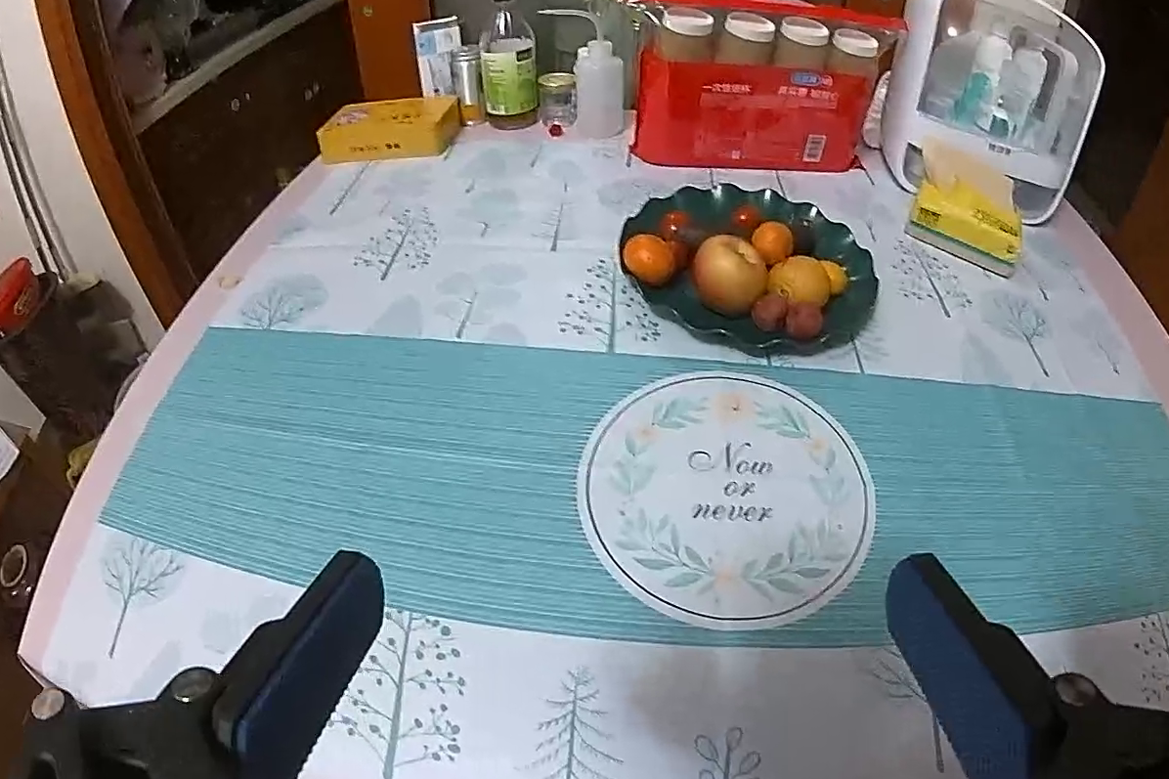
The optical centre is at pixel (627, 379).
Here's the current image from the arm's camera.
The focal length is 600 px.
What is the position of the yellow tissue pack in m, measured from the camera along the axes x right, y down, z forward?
[0.367, -0.183, 0.562]
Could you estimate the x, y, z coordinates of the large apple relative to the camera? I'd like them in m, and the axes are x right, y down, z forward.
[0.081, -0.090, 0.464]
